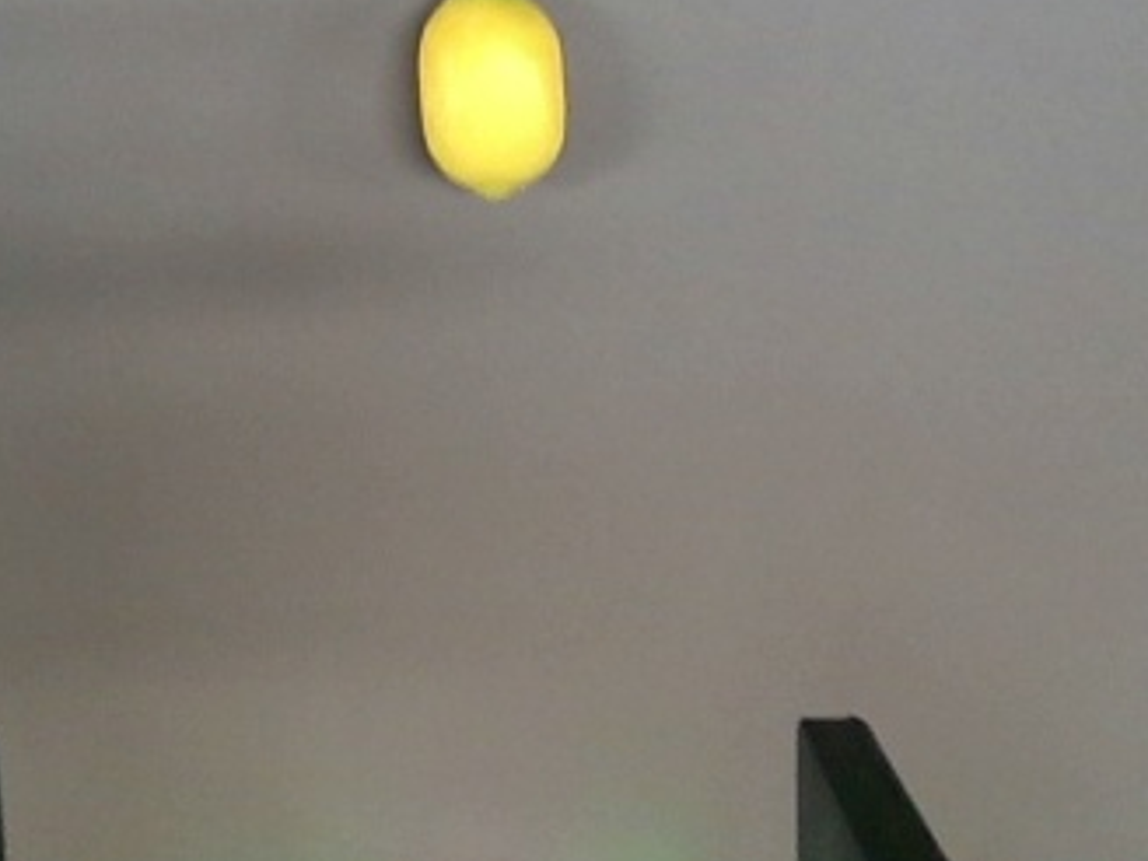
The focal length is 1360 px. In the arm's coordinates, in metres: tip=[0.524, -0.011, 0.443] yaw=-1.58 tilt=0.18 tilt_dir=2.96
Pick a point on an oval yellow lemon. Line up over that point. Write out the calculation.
Oval yellow lemon: pixel (495, 103)
Spot straight below the gripper: (483, 116)
Error right in the image ≈ 0.005 m
Error up in the image ≈ 0.006 m
Image right, in the arm's axes = (cos(yaw), sin(yaw)) = (cos(-1.58), sin(-1.58)) = (-0.009, -1.000)
Image up, in the arm's axes = (-sin(yaw), cos(yaw)) = (1.000, -0.009)
Move = error right · image right + error up · image up = 0.005 · (-0.009, -1.000) + 0.006 · (1.000, -0.009) = (0.006, -0.005) m
New position = tip + move = (0.524, -0.011) + (0.006, -0.005) = (0.530, -0.016) m
Distance to move = √(0.006² + (-0.005)²) = 0.008 m
Lined up already (within 0.02 m)? 0.008 < 0.02, so yes
